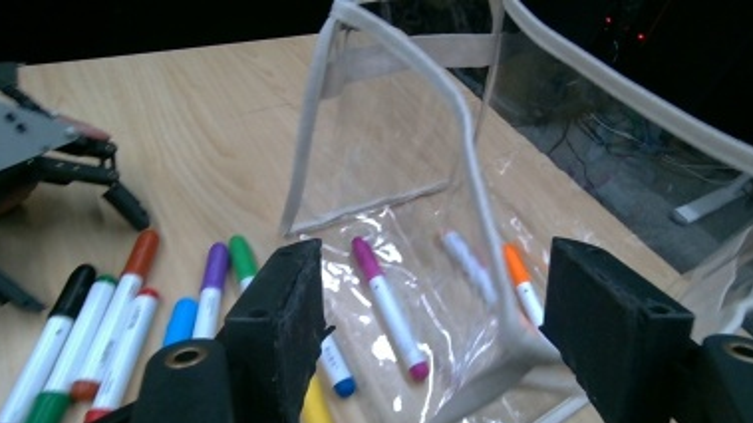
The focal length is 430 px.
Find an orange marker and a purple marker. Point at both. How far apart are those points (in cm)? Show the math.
Orange marker: at (138, 267), depth ≈ 32.3 cm
Purple marker: at (412, 356), depth ≈ 32.1 cm
Difference in the image plane ≈ 21.7 cm
Depth difference = 32.3 − 32.1 = 0.2 cm
Straight-line distance = √(difference in the image plane² + depth difference²) = √(21.7² + 0.2²) = 21.7 cm
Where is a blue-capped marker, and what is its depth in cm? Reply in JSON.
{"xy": [183, 312], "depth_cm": 30.7}
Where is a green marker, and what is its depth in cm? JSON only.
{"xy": [243, 259], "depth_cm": 34.4}
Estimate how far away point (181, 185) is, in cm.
40.2
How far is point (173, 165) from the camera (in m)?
0.416
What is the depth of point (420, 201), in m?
0.443
